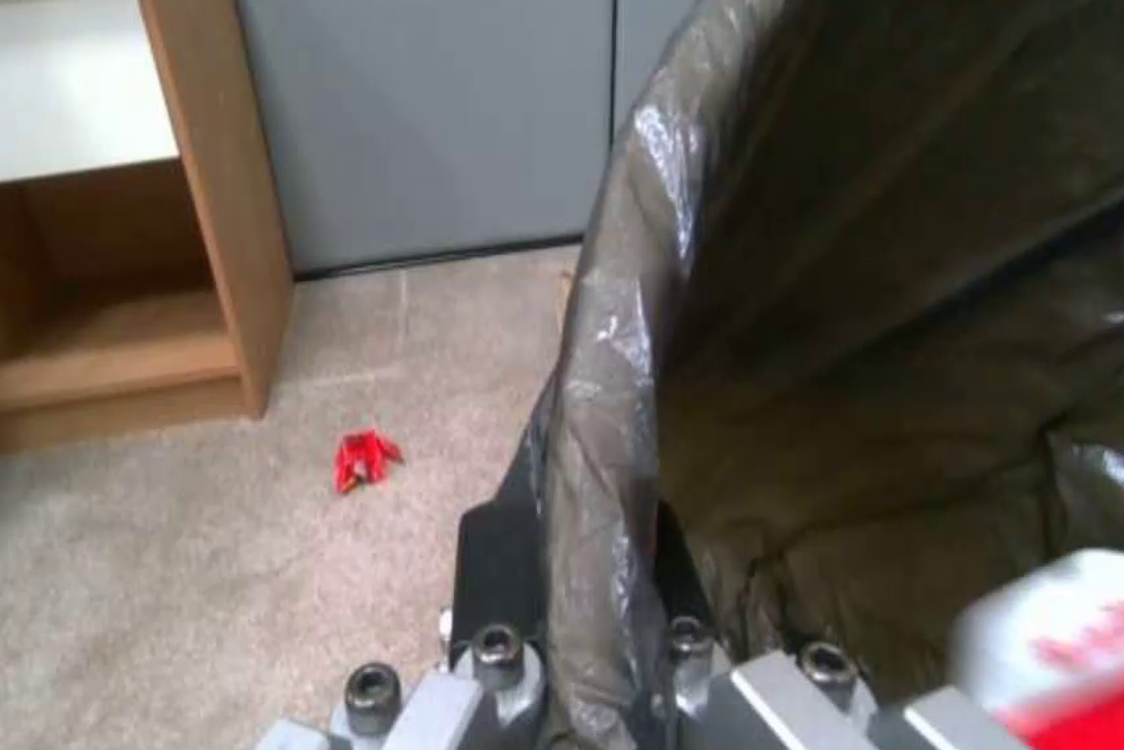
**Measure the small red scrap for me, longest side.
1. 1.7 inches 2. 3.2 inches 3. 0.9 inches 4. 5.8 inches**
2.

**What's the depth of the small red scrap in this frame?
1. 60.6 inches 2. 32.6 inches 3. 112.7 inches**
2.

